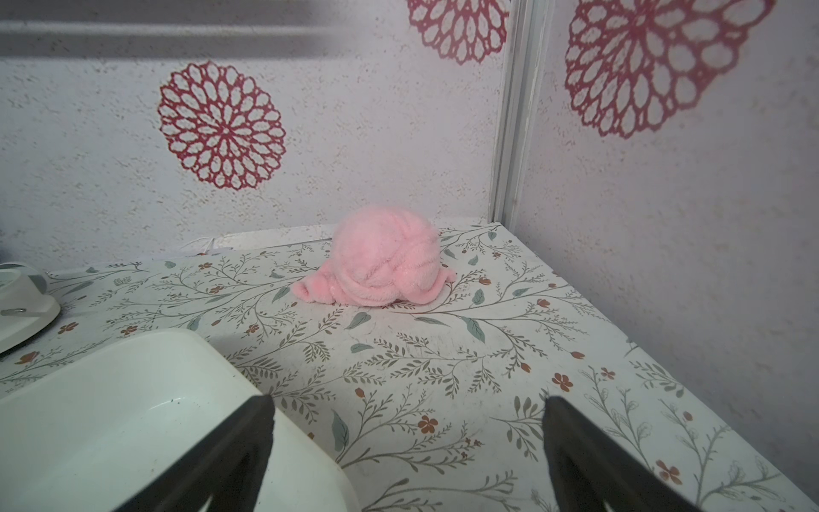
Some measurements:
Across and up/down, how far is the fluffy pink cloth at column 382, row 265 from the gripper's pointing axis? left: 2.7 cm, then down: 5.9 cm
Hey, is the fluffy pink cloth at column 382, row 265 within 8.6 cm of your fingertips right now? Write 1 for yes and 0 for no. 0
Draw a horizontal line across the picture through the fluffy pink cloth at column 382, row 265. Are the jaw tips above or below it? below
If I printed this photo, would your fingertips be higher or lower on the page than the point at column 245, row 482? higher
